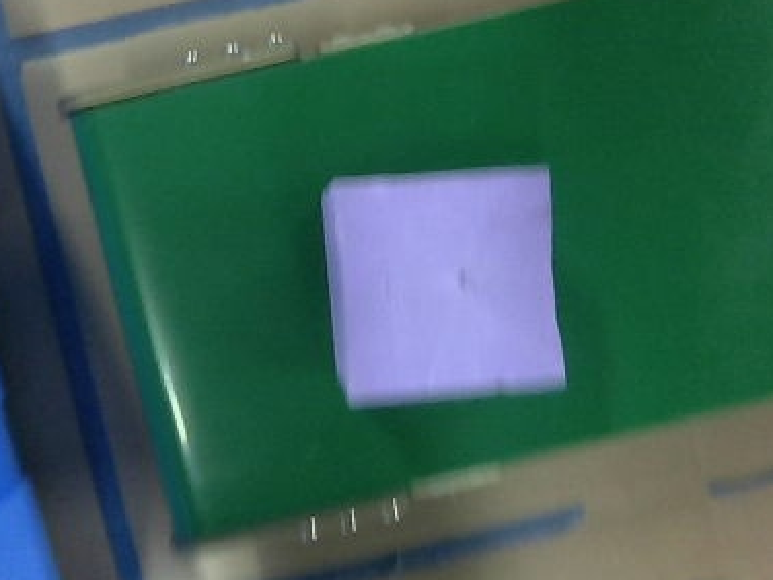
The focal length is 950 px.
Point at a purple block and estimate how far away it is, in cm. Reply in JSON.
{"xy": [440, 256], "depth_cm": 29.0}
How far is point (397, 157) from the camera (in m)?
0.306
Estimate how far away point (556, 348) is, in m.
0.293
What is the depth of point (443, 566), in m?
0.383
